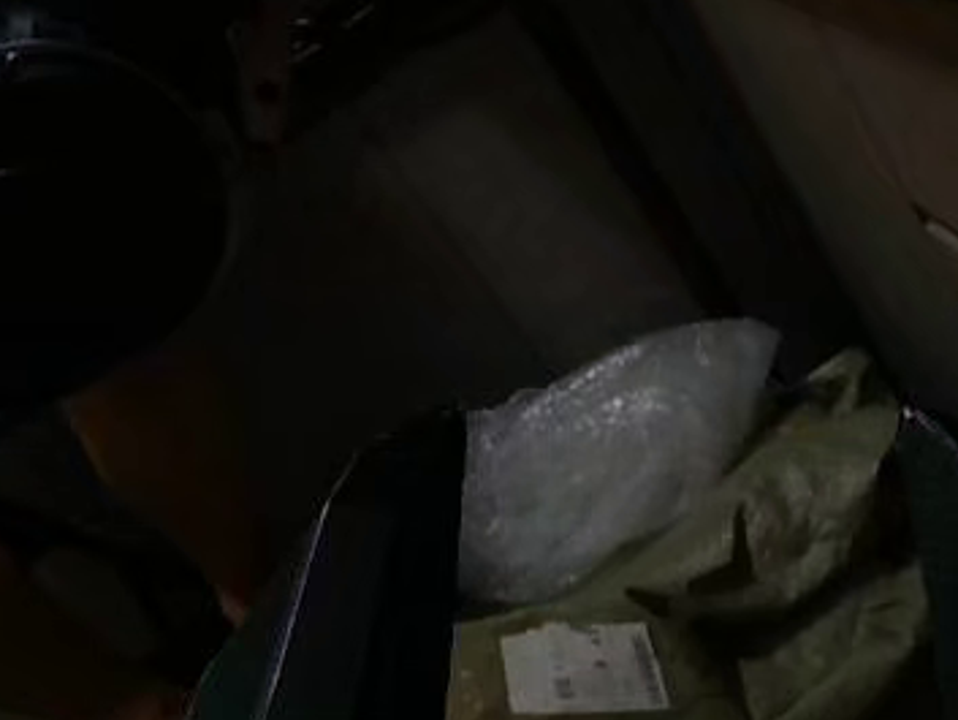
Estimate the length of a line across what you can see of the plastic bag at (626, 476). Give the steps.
Actual size ≈ 16.2 cm
Opposite edges: (579, 371), (652, 534)
Apparent size = √((652 - 579)² + (534 - 371)²) = 179 px
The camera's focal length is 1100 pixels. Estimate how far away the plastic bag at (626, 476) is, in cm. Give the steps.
Depth = focal length × actual size / apparent size = 1100 × 16.2 / 179 = 99.6 cm
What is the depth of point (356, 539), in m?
0.084
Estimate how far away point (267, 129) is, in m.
0.253
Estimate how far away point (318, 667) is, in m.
0.073
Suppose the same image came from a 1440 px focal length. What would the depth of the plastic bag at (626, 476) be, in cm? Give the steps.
Depth = focal length × actual size / apparent size = 1440 × 16.2 / 179 = 130.3 cm
